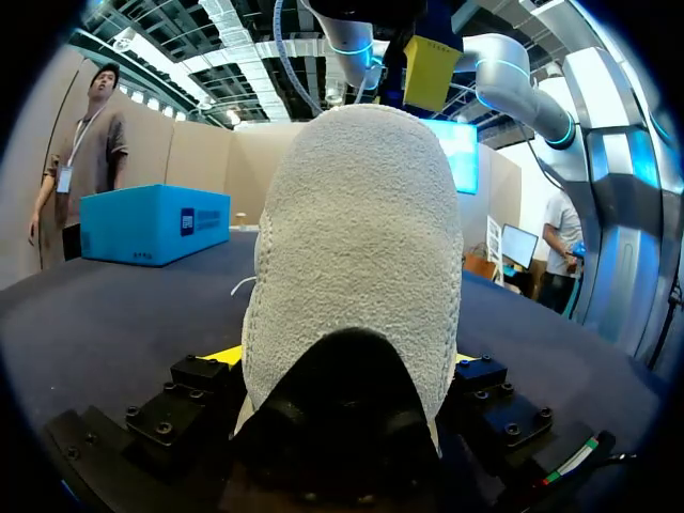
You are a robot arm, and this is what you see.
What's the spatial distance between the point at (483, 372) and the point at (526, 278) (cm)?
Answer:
259.7 cm.
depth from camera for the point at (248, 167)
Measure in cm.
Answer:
226.2 cm.
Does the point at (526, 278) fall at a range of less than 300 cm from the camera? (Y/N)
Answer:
Y.
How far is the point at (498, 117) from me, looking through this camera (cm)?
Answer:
278.9 cm.
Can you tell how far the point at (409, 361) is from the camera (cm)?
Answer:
5.1 cm.
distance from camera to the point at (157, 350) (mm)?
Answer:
114 mm.
